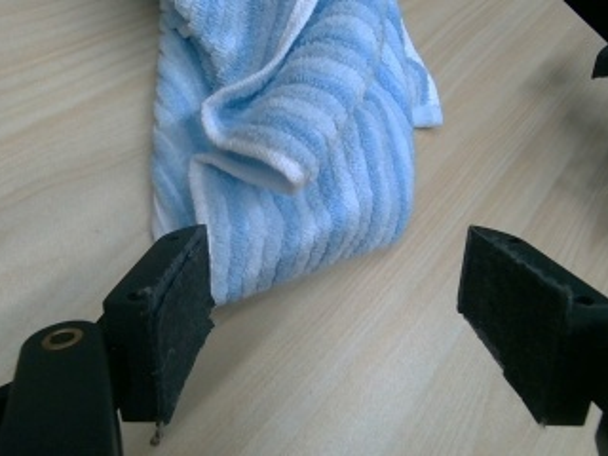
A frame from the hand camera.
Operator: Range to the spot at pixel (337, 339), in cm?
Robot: 16.7 cm
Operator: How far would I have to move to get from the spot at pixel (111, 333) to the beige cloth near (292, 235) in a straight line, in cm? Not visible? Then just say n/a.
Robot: n/a
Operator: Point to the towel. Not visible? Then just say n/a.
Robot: (316, 122)
